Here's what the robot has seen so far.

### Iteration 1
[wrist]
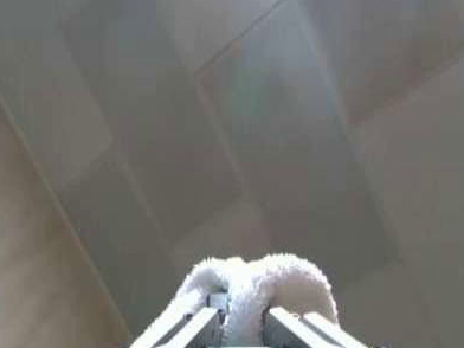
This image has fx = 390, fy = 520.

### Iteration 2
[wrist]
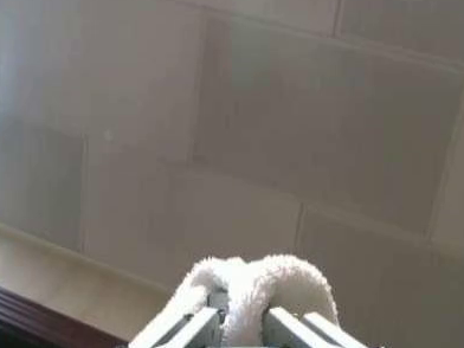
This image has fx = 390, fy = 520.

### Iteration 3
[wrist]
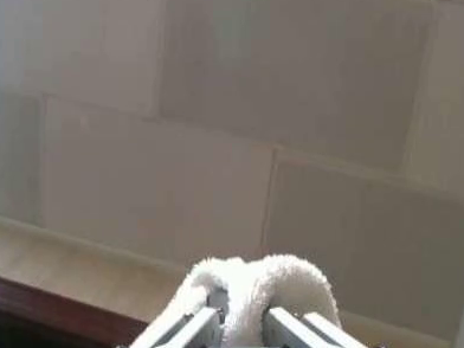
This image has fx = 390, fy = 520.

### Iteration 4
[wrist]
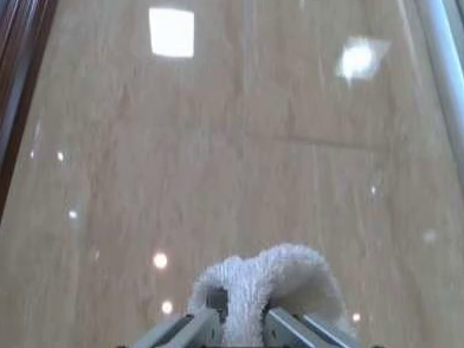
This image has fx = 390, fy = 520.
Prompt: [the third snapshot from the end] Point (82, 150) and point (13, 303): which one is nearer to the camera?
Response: Point (13, 303).

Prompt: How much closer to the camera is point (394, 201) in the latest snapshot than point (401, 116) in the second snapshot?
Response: 47.3 centimetres.

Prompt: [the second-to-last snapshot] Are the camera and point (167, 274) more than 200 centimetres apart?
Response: No.

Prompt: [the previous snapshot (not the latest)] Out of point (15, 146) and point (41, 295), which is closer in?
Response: Point (41, 295).

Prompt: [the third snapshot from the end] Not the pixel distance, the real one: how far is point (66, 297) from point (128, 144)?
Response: Approximately 34.6 centimetres.

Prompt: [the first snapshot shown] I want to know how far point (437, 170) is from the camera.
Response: Approximately 101.4 centimetres.

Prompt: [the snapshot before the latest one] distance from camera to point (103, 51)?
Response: Approximately 93.9 centimetres.

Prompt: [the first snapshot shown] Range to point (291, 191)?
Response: Approximately 110.0 centimetres.

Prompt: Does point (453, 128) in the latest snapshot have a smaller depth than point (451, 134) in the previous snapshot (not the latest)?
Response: Yes.

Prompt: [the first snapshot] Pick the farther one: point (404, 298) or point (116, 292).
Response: Point (116, 292).

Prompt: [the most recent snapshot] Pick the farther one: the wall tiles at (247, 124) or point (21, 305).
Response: The wall tiles at (247, 124).

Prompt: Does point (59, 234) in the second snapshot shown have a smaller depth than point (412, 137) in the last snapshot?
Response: No.

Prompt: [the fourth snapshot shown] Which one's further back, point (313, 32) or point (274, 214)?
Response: Point (313, 32).

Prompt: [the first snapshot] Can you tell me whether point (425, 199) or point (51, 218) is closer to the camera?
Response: Point (425, 199).

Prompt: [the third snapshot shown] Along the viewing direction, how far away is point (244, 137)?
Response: Approximately 93.4 centimetres.

